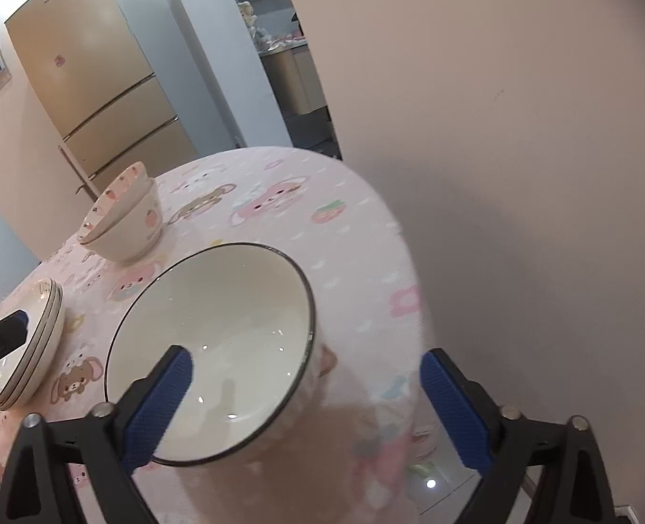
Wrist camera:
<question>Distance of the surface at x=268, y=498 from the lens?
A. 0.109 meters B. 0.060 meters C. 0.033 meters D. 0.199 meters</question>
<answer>A</answer>
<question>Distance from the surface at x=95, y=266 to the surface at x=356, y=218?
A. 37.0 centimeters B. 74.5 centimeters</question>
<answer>A</answer>
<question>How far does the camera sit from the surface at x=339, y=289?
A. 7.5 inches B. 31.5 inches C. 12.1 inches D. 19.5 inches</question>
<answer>A</answer>
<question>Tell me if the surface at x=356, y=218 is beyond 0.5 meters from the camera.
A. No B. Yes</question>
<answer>A</answer>
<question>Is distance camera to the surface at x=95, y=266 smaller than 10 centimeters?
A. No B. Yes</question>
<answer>A</answer>
